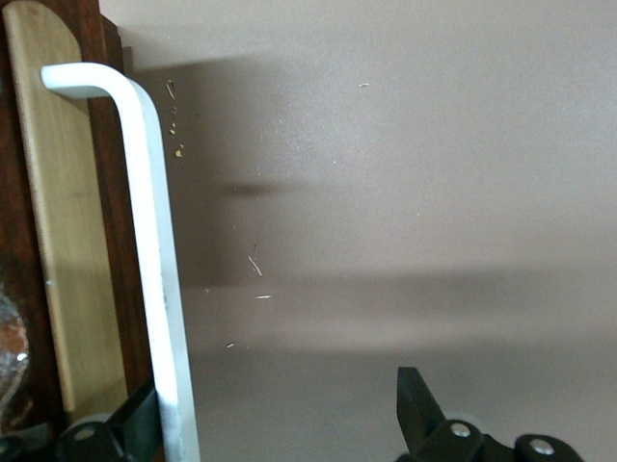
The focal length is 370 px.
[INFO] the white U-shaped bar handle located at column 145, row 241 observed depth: 12.6 cm
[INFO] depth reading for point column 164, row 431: 13.0 cm
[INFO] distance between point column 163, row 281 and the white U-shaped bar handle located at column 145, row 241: 1.5 cm
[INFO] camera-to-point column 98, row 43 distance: 16.9 cm
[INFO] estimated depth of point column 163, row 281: 12.7 cm
